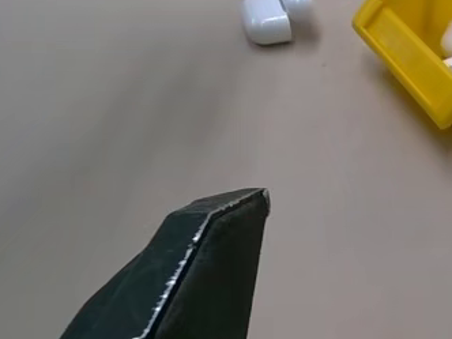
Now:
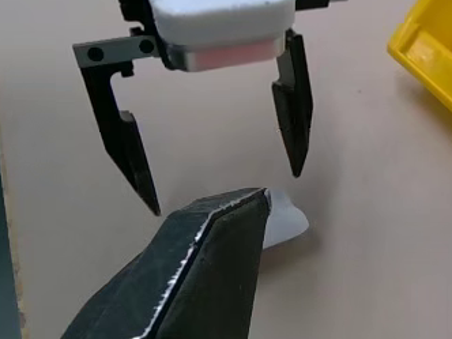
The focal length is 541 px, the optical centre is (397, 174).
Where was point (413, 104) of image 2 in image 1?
[375, 81]
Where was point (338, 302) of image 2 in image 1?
[271, 268]
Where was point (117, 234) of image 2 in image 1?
[67, 191]
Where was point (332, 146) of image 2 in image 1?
[288, 117]
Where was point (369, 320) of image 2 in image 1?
[298, 287]
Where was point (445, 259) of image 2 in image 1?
[382, 233]
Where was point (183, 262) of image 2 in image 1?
on the gripper
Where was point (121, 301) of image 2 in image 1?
on the gripper
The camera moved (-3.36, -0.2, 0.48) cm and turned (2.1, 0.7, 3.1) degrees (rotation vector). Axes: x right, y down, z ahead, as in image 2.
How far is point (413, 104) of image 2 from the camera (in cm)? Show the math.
Same point in image 1: (375, 81)
Lens distortion: small
Corrected for the turn = (375, 81) rotated by (-2.1, -0.7, -3.1) degrees = (364, 103)
Shift in x = 364 − 413 = -49 px
Pixels from centre = 364 − 397 = -33 px
Depth = (focal length × move right − pixels from centre × move ahead) / shift = (541 × (-3.36) − (-33) × 0.48) / (-49) = (-1817.76 − (-15.84)) / (-49) = -1801.92 / (-49) = 36.8 cm
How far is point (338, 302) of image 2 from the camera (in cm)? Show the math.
Same point in image 1: (271, 268)
Lens distortion: small
Corrected for the turn = (271, 268) rotated by (-2.1, -0.7, -3.1) degrees = (269, 296)
Shift in x = 269 − 338 = -69 px
Pixels from centre = 269 − 397 = -128 px
Depth = (focal length × move right − pixels from centre × move ahead) / shift = (541 × (-3.36) − (-128) × 0.48) / (-69) = (-1817.76 − (-61.44)) / (-69) = -1756.32 / (-69) = 25.5 cm
